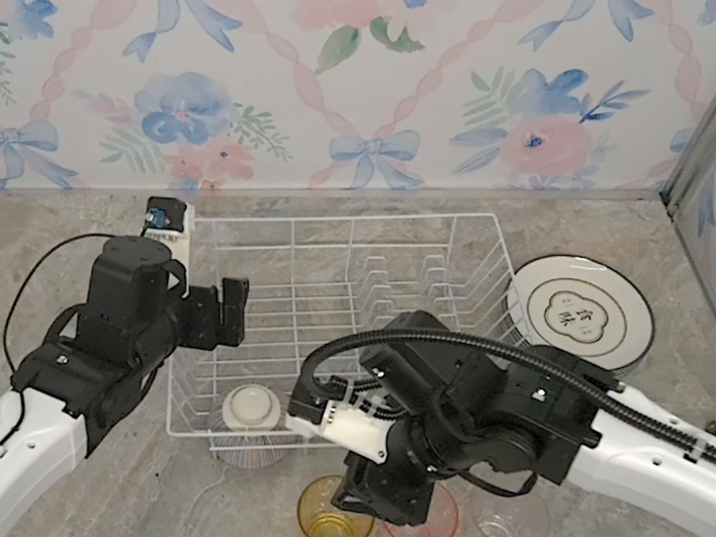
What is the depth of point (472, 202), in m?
1.223
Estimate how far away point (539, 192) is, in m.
1.268
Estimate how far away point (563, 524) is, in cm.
89.4
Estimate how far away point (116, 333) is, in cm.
60.3
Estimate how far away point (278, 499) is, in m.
0.911
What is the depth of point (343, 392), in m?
0.615
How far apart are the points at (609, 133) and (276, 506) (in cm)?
77.1
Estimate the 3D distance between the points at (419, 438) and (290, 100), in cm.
66.8
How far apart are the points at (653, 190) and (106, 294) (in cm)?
103.7
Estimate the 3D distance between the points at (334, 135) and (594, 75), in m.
0.388
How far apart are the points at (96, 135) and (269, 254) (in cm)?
32.9
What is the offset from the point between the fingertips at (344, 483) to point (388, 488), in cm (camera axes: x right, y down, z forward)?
2.7, -2.4, -10.1
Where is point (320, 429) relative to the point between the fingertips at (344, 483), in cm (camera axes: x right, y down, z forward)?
-2.9, -7.0, -8.6
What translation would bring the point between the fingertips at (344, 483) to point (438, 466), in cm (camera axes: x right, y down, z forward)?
6.2, -4.9, -12.8
